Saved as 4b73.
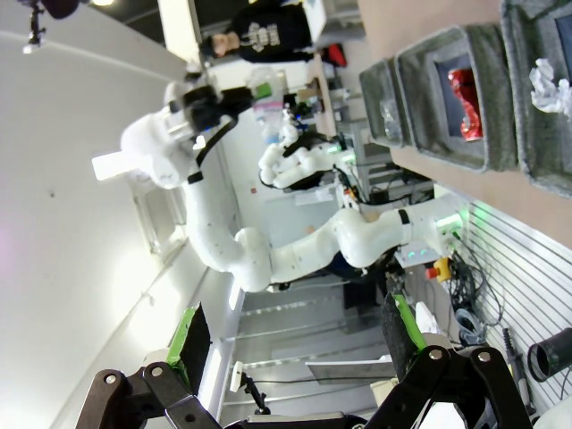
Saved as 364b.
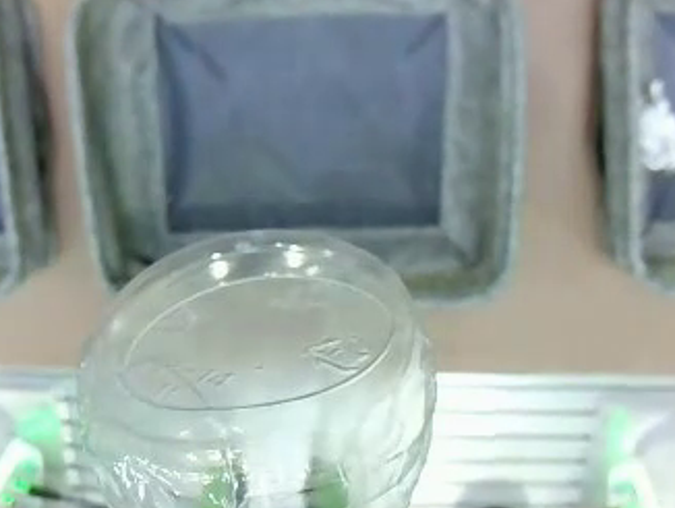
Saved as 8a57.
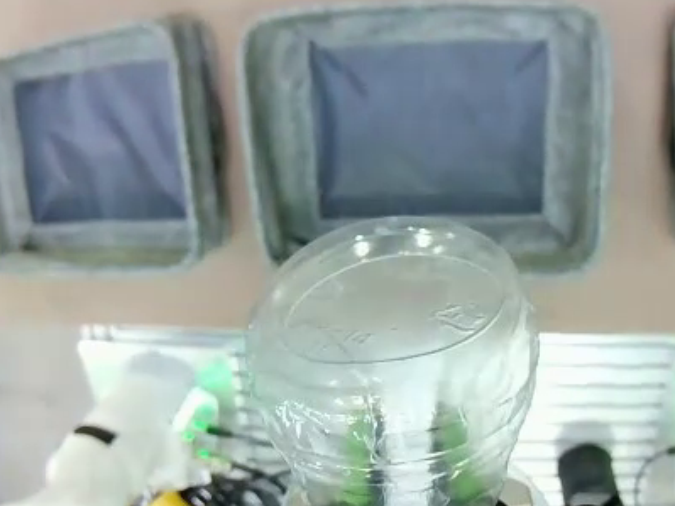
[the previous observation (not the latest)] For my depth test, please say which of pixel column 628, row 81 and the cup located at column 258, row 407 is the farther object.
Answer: Pixel column 628, row 81 is the more distant one.
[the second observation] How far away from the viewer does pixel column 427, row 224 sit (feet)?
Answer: 2ft.
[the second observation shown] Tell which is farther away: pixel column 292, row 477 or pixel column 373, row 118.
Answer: The more distant is pixel column 373, row 118.
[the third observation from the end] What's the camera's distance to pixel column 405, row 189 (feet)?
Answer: That's 8ft.
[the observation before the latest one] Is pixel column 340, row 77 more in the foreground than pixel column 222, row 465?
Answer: no
